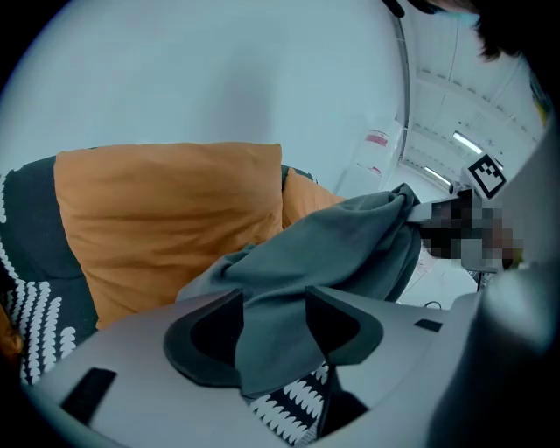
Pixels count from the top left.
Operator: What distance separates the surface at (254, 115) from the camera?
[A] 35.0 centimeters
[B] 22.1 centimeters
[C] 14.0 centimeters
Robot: A
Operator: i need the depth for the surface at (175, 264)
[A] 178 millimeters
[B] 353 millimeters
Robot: A
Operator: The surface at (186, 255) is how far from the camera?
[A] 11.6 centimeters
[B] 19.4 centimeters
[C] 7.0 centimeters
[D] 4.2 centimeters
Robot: B
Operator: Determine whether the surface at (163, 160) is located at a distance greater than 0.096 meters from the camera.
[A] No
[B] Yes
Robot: B
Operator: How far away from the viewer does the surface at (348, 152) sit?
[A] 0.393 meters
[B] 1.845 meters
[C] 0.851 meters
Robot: C
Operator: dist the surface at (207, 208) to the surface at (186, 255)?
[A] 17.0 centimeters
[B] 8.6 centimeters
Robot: B
